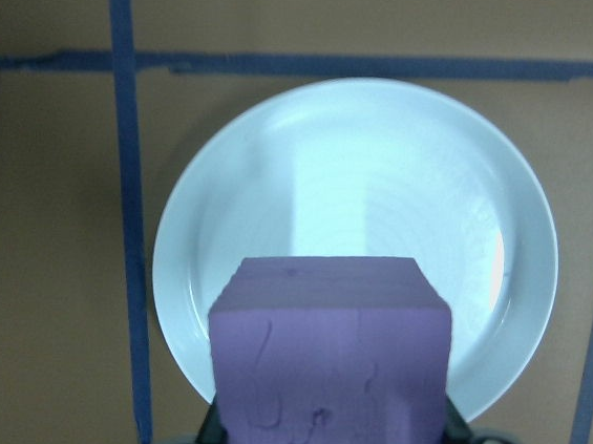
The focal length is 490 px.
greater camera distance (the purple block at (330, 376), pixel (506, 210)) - Pixel (506, 210)
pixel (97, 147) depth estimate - 0.235 m
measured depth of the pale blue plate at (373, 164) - 0.237 m
